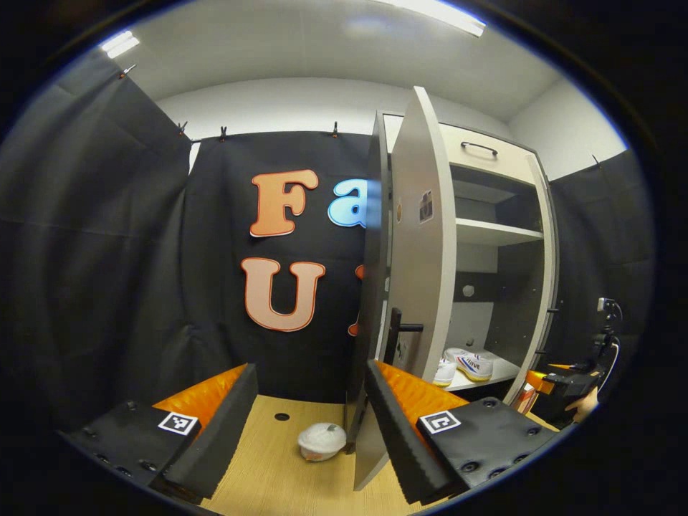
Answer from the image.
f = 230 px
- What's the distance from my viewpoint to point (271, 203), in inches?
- about 35.0 inches
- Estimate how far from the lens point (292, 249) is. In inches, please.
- about 34.2 inches
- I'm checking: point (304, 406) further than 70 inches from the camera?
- no
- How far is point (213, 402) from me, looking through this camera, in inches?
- about 3.1 inches
